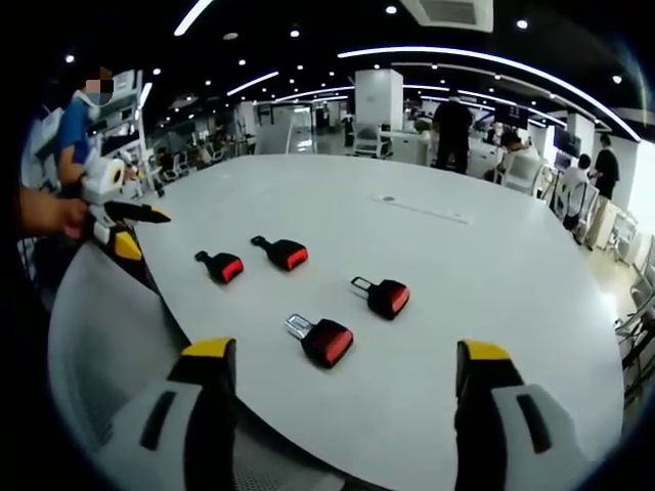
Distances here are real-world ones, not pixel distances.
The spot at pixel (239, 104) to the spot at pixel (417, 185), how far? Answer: 673.9 cm.
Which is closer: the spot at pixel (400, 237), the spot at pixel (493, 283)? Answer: The spot at pixel (493, 283).
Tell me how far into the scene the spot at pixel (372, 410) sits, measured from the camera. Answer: 18.4 cm.
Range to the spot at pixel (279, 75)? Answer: 431.1 cm.
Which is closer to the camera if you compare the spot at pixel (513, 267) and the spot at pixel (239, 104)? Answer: The spot at pixel (513, 267).
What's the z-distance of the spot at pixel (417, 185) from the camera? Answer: 77.7 cm.
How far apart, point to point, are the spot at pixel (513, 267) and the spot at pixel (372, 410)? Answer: 41.5 cm.
